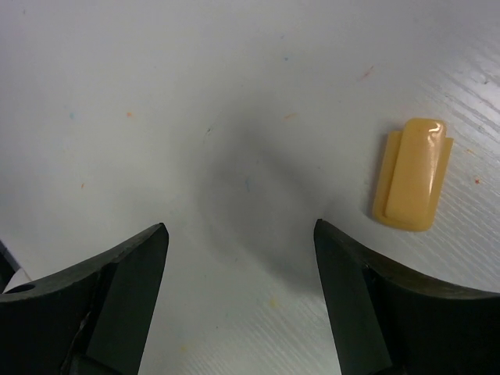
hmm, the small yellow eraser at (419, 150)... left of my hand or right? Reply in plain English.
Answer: Compared with the jaws, the small yellow eraser is off to the right.
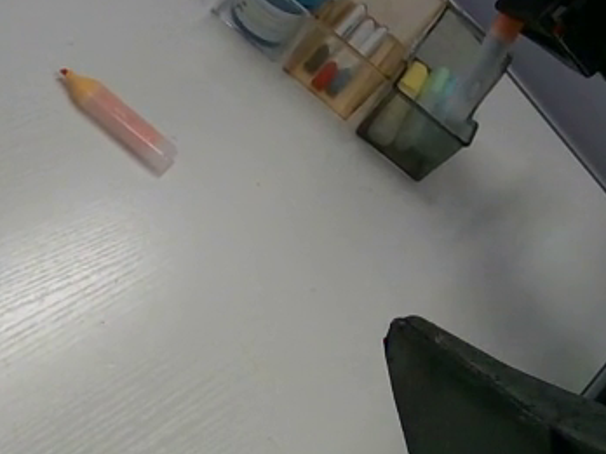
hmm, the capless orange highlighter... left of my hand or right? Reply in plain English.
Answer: Compared with the jaws, the capless orange highlighter is off to the left.
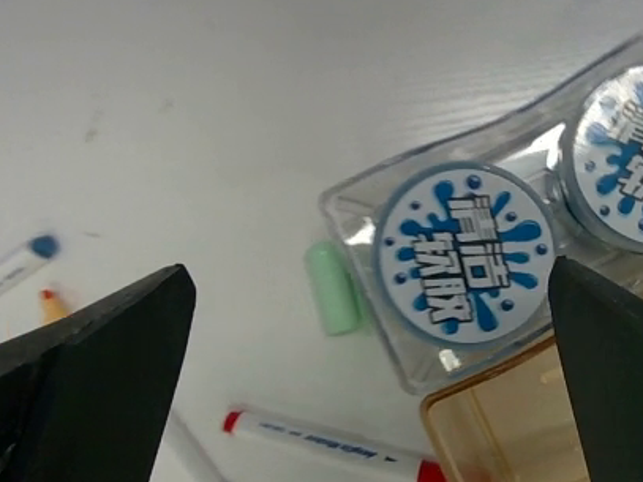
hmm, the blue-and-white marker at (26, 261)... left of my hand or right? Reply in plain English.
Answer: Compared with the jaws, the blue-and-white marker at (26, 261) is off to the left.
